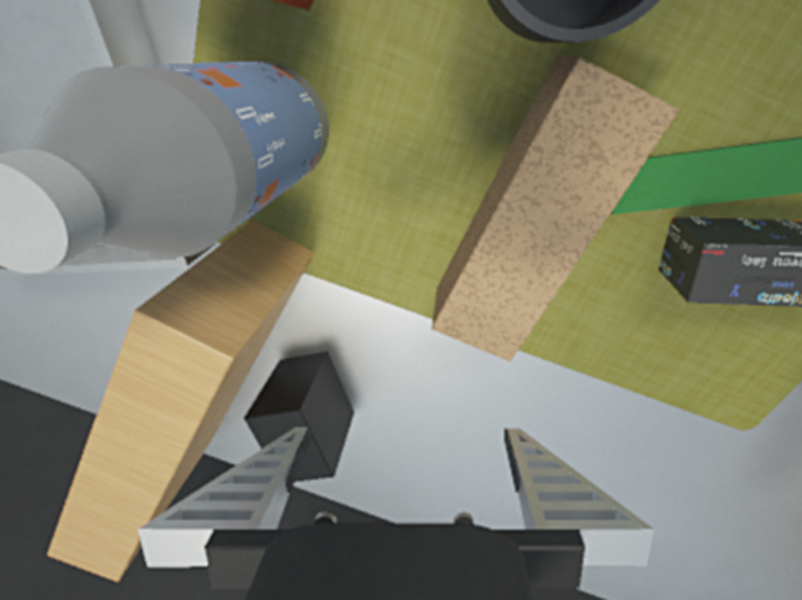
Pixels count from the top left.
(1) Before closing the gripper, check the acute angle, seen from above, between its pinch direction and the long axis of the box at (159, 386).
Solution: 58 deg.
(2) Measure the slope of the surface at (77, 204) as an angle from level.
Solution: 90 deg.
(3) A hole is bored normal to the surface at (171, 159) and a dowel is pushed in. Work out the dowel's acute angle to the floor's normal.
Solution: 58 deg.
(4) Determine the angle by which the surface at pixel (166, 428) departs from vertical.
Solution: 90 deg.
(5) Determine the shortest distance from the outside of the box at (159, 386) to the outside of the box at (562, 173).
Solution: 9 centimetres.
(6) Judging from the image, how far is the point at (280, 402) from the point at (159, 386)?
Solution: 10 centimetres.
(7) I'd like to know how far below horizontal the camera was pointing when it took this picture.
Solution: 59 deg.
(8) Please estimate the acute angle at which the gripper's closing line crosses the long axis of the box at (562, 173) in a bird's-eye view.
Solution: 66 deg.
